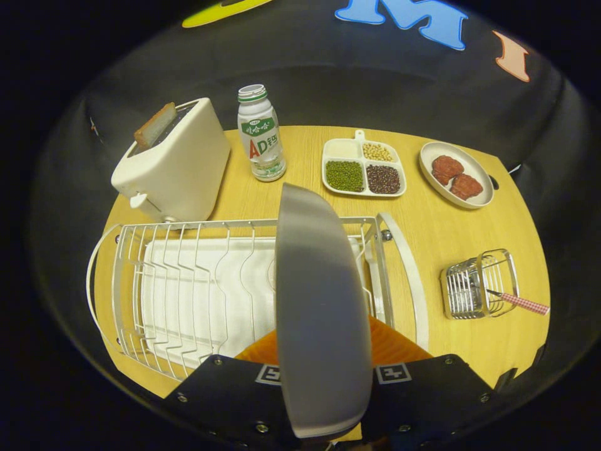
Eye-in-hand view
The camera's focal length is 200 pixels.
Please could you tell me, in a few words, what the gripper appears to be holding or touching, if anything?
A broad, grey, blade-like object.
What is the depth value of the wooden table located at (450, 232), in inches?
11.6
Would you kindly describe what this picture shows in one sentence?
A gripper's camera looks down on a wooden table set with a white toaster holding bread, a bottle, a white wire dish rack, a divided dish of beans and grains, a plate of two patties and a small wire basket, with a broad grey blade-like object in front of the camera.
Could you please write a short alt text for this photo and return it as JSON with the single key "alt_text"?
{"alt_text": "Wrist-camera view of a wooden table with a toaster, a bottle, a dish rack, a divided dish of beans and grains, and a plate with two reddish-brown patties."}
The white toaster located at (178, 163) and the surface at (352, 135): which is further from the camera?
surface at (352, 135)
